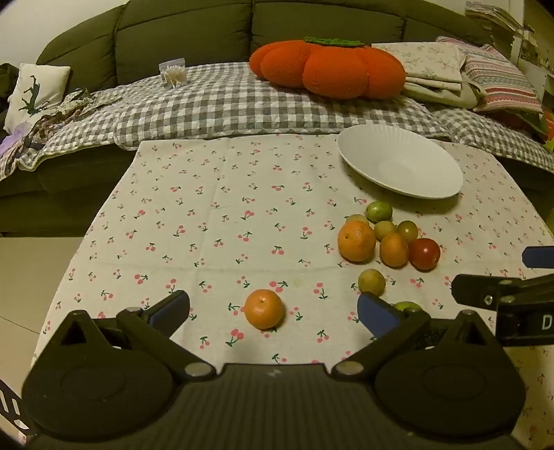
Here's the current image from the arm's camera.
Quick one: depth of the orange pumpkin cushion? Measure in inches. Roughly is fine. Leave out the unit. 16
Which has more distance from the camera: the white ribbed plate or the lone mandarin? white ribbed plate
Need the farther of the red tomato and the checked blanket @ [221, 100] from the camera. checked blanket
